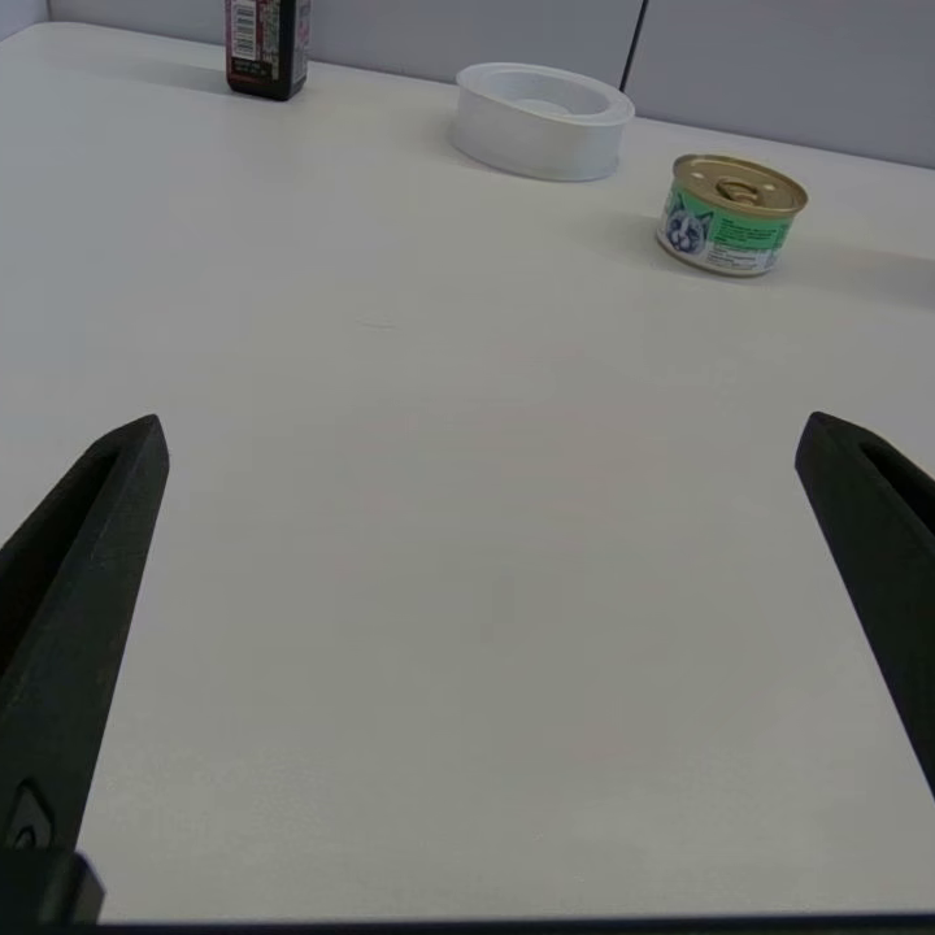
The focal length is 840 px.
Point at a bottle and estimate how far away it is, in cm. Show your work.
Position in the image: (265, 82)
Edge pixels: (226, 50), (305, 50)
Apparent size = 305 - 226 = 79 px
Actual size ≈ 4.8 cm
Depth = focal length · actual size / apparent size = 840 · 4.8 / 79 = 51.0 cm
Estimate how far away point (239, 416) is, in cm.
28.1
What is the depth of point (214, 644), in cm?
21.1
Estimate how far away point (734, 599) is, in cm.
24.8
